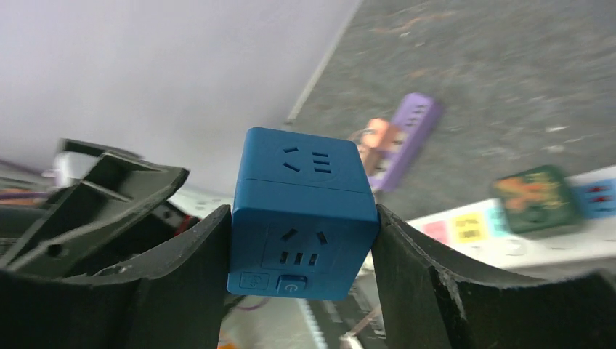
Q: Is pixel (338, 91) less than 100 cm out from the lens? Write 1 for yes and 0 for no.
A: 1
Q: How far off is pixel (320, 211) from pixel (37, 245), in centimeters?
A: 16.4
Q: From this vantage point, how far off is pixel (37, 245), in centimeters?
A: 17.2
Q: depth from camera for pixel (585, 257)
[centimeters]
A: 29.3
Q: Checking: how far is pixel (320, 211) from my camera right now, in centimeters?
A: 12.3
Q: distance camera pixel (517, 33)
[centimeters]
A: 41.7
